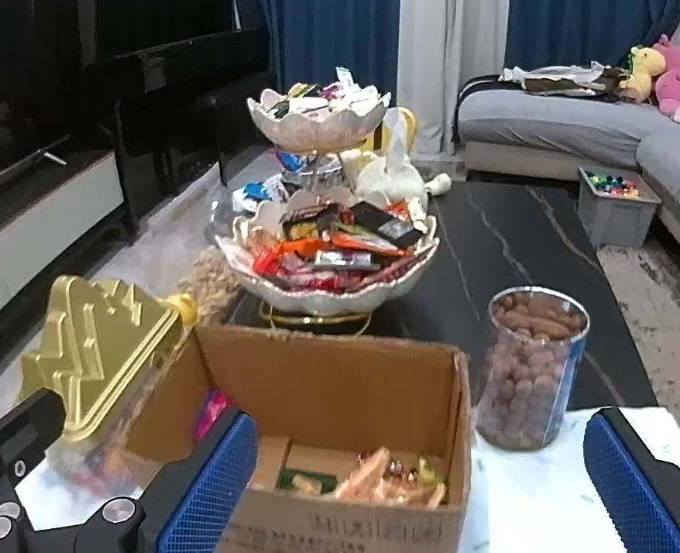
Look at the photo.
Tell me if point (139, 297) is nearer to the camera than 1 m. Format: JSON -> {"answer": true}
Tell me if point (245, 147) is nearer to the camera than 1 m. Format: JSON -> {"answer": false}
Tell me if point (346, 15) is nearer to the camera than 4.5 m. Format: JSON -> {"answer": true}
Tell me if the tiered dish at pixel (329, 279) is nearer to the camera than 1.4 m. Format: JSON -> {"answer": true}
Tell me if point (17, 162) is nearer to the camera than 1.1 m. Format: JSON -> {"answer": false}
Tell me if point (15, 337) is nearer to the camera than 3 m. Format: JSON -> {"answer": true}
